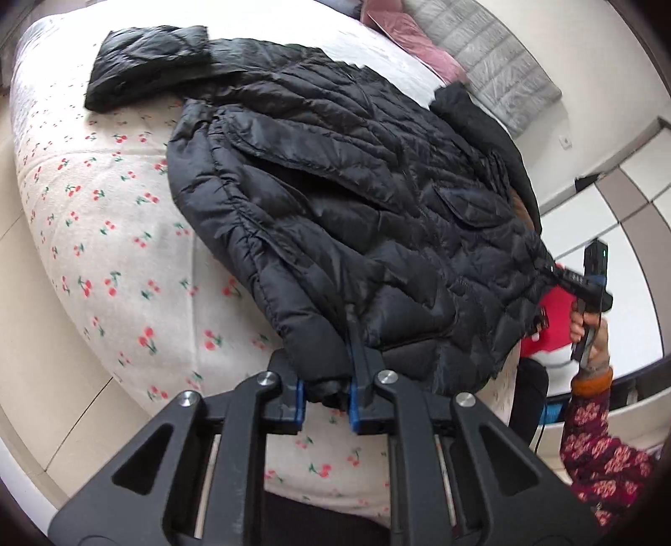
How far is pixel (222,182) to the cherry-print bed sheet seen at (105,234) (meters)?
0.116
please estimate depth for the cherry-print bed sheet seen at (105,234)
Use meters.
0.149
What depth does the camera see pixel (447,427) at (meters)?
0.061
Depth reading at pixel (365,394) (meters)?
0.075
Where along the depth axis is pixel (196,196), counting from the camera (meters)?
0.138
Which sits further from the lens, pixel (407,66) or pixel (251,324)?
pixel (407,66)
